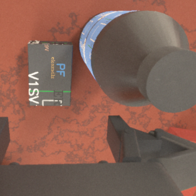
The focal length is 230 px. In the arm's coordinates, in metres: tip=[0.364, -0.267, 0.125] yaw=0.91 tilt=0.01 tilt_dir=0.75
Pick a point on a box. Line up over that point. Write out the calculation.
Box: at (50, 72)
Going straight down, the gripper lands at: (56, 82)
Offset right in the picture ≈ -0.007 m
Offset up in the picture ≈ 0.011 m
Picture right, in the arm's axes = (cos(yaw), sin(yaw)) = (cos(0.91), sin(0.91)) = (0.614, 0.790)
Picture up, in the arm's axes = (-sin(yaw), cos(yaw)) = (-0.790, 0.614)
Move = offset right × picture right + offset up × picture up = -0.007 × (0.614, 0.790) + 0.011 × (-0.790, 0.614) = (-0.013, 0.001) m
New position = tip + move = (0.364, -0.267) + (-0.013, 0.001) = (0.351, -0.266) m
Length of the move = √((-0.013)² + 0.001²) = 0.013 m
Lined up before moving (within 0.02 m)? 0.013 < 0.02, so yes
